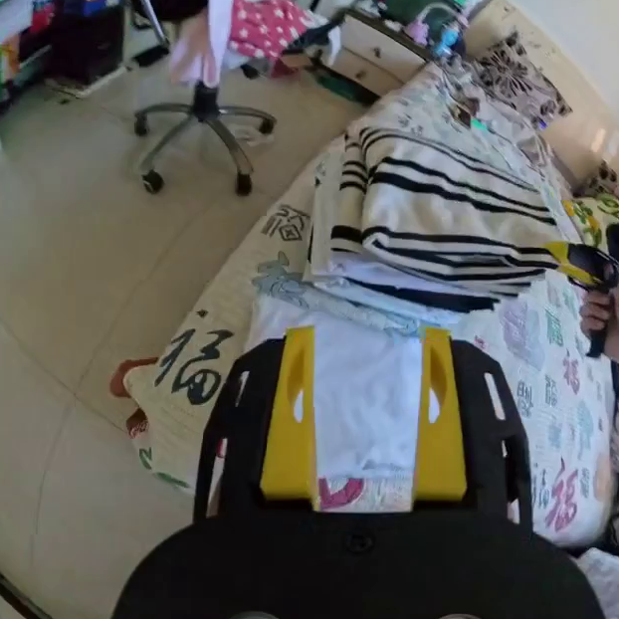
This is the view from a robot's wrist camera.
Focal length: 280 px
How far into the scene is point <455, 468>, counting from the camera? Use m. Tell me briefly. From the lens, point <455, 468> is about 0.057 m away.
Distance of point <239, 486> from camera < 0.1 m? Yep
